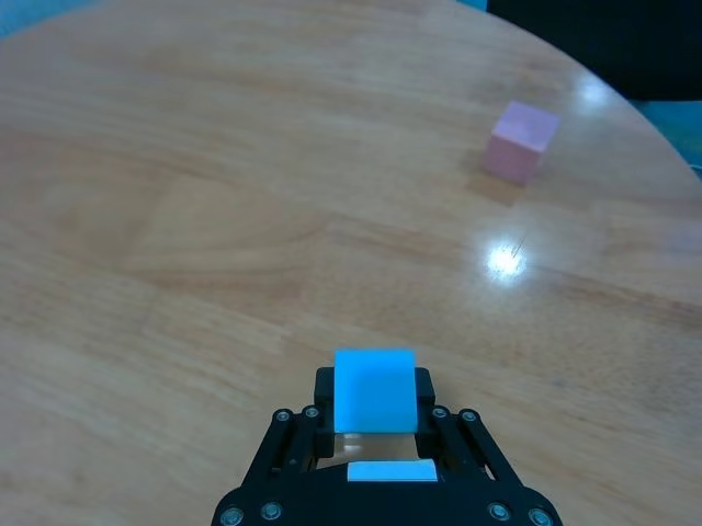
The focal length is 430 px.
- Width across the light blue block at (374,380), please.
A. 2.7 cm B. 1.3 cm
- A
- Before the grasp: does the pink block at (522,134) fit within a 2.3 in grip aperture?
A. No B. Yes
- B
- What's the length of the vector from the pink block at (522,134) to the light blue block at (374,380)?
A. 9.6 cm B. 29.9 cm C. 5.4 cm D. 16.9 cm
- D
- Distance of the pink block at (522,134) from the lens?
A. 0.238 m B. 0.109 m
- A
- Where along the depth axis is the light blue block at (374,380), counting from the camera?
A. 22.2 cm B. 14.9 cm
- B
